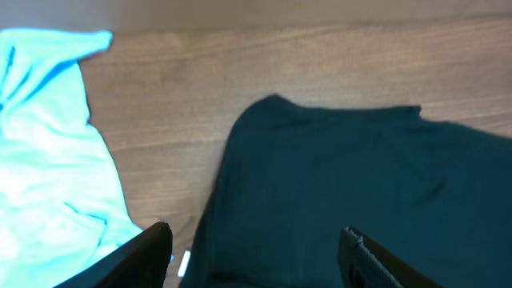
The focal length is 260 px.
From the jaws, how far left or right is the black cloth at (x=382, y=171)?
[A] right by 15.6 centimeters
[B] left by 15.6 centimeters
[A] right by 15.6 centimeters
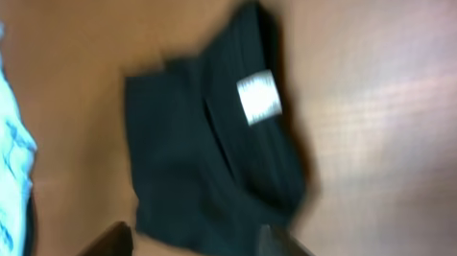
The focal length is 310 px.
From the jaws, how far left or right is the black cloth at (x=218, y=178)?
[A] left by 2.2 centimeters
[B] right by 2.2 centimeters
[B] right by 2.2 centimeters
